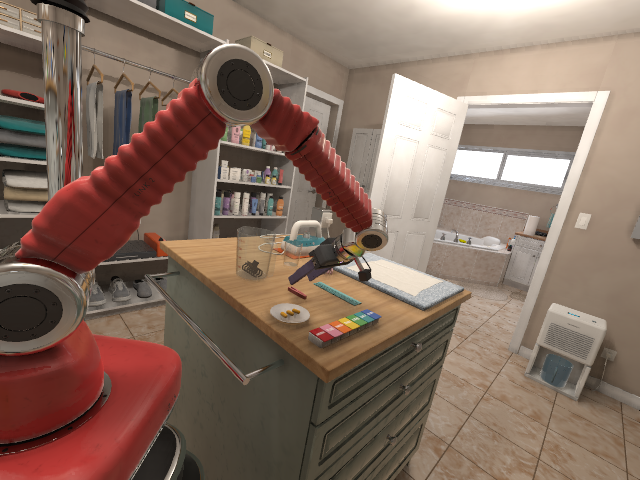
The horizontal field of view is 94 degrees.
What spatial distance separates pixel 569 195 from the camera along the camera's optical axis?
2.282m

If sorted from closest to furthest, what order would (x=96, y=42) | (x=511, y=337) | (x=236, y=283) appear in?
(x=236, y=283)
(x=96, y=42)
(x=511, y=337)

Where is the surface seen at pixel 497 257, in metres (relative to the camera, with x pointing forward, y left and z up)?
(4.366, -2.586, -0.255)

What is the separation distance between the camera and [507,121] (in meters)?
4.791

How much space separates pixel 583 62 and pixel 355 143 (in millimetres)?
1970

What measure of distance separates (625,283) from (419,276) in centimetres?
197.7

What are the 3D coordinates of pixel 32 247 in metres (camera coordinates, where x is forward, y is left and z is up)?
(0.362, 0.347, -0.009)

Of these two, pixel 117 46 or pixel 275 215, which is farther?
pixel 275 215

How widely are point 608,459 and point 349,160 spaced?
3.073m

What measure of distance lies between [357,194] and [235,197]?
7.123 feet

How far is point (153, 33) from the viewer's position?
2182 mm

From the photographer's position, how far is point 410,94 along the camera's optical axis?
7.774 feet

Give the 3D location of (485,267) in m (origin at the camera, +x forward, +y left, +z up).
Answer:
(4.399, -2.429, -0.404)

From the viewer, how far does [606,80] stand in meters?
2.123

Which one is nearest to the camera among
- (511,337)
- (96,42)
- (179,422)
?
(179,422)

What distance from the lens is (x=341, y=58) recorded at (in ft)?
10.994

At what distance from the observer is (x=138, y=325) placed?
2.081 m

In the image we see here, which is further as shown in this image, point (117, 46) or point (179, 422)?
point (117, 46)

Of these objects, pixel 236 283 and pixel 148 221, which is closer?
pixel 236 283

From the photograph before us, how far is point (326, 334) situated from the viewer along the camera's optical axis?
655 millimetres

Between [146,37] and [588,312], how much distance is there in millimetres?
3835

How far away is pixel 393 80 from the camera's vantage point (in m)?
2.268

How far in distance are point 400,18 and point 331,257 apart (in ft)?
8.094
